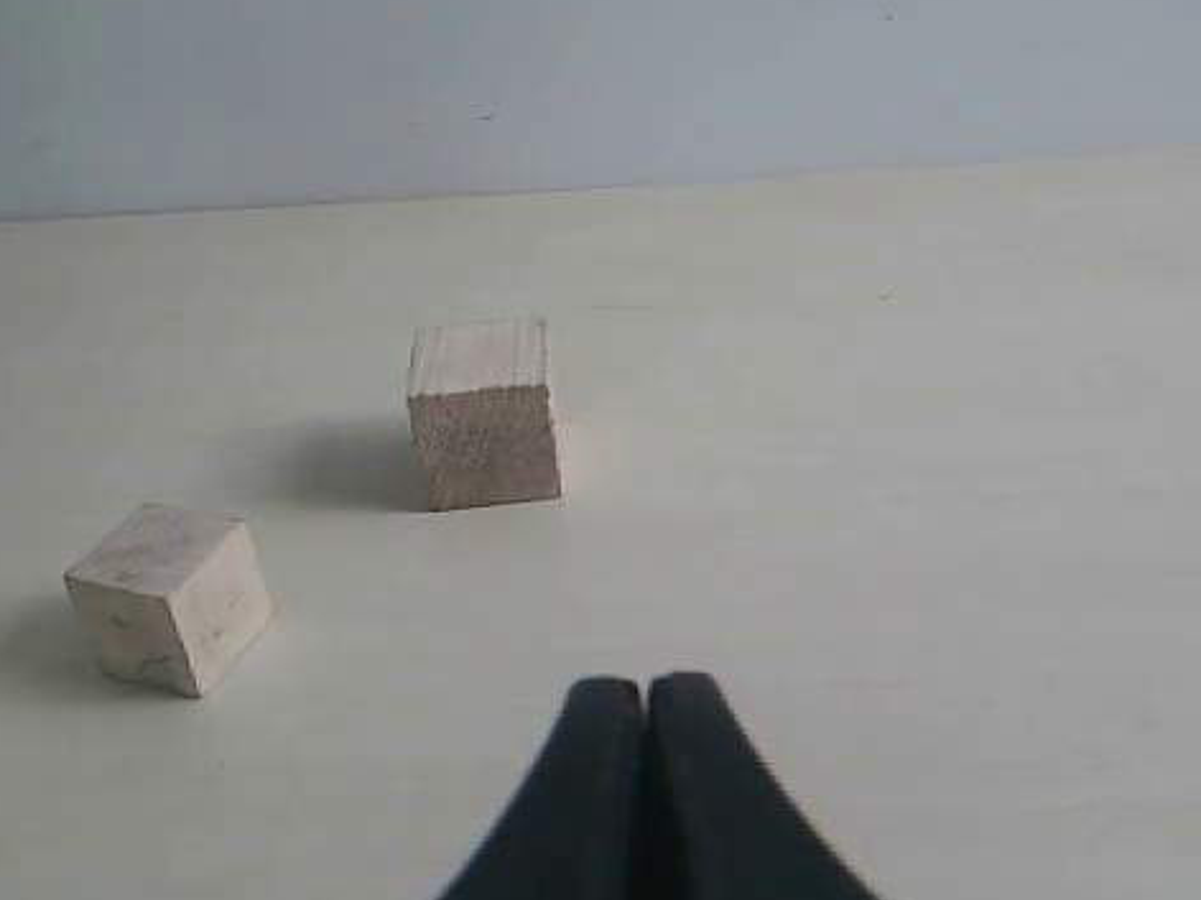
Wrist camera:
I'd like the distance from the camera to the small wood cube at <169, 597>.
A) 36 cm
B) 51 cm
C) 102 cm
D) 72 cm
A
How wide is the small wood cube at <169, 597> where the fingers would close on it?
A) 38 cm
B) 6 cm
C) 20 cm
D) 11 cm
B
